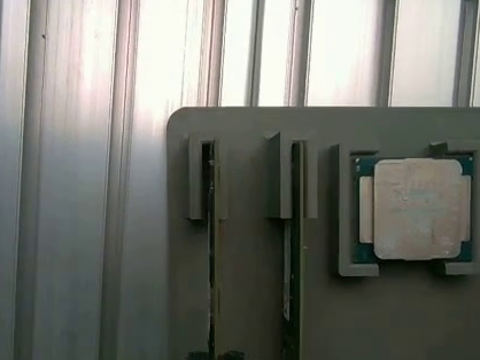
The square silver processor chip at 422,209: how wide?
4.2cm

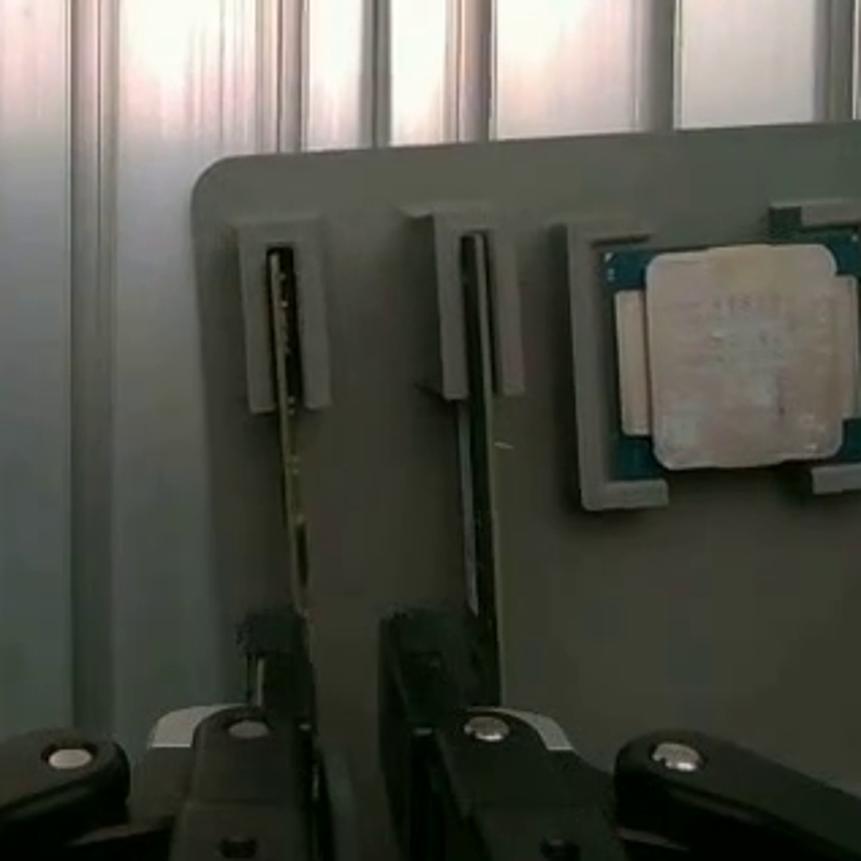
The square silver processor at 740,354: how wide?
4.8cm

